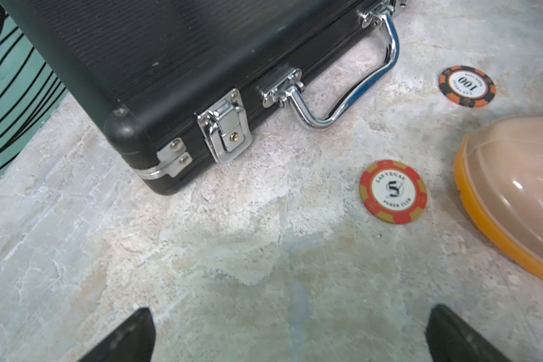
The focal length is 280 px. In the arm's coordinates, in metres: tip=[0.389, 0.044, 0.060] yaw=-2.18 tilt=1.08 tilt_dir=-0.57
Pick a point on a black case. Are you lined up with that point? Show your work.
Black case: at (199, 8)
Where the gripper would land, going straight down: (297, 330)
Gap right in the image ≈ -0.060 m
Gap up in the image ≈ 0.163 m
Image right, in the arm's axes = (cos(yaw), sin(yaw)) = (cos(-2.18), sin(-2.18)) = (-0.572, -0.820)
Image up, in the arm's axes = (-sin(yaw), cos(yaw)) = (0.820, -0.572)
Move = gap right × image right + gap up × image up = -0.060 × (-0.572, -0.820) + 0.163 × (0.820, -0.572) = (0.168, -0.044) m
New position = tip + move = (0.389, 0.044) + (0.168, -0.044) = (0.557, 0.000) m
Distance to move = √(0.168² + (-0.044)²) = 0.174 m
Lined up (within 0.02 m)? 0.174 ≥ 0.02, so no
